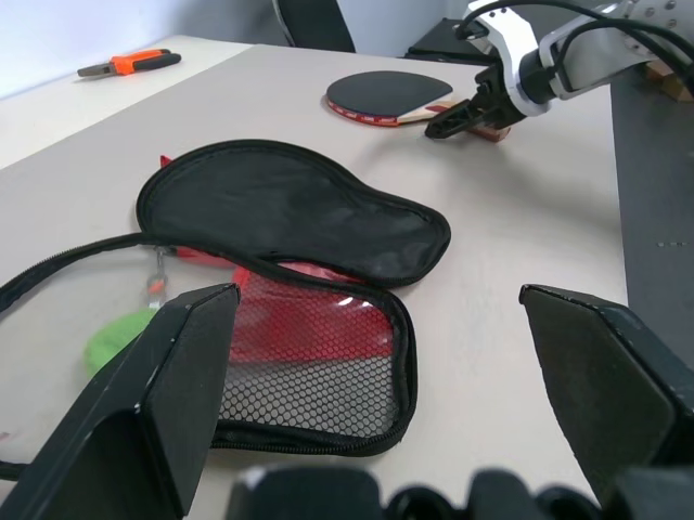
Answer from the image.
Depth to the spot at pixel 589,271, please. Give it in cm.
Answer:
30.2 cm.
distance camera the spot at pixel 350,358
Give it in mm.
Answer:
243 mm.
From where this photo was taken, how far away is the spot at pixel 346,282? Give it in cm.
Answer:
28.1 cm.
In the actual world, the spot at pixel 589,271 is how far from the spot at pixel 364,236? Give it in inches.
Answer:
6.5 in.
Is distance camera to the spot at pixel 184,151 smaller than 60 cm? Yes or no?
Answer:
Yes.
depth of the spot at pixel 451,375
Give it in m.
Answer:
0.237 m.
